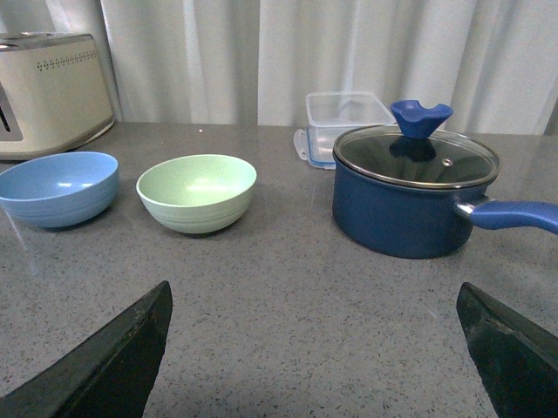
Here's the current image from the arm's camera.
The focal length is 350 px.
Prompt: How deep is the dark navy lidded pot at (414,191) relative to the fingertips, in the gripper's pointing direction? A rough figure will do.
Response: 20 cm in the pointing direction.

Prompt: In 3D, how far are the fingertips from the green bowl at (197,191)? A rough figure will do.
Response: It measures 37 cm.

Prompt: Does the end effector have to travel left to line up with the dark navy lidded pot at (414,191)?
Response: No.

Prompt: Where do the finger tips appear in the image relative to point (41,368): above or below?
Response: The finger tips appear above point (41,368) in the image.

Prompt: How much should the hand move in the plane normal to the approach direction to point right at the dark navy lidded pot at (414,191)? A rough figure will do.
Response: The gripper should go 11 cm to the right and 7 cm down.

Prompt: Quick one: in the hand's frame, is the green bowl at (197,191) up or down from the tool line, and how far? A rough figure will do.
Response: The up/down move of the end effector in its own frame that lines it up with the green bowl at (197,191) is 13 cm down.

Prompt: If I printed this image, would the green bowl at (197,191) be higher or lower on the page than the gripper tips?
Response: In the image, the green bowl at (197,191) appears higher than the gripper tips.

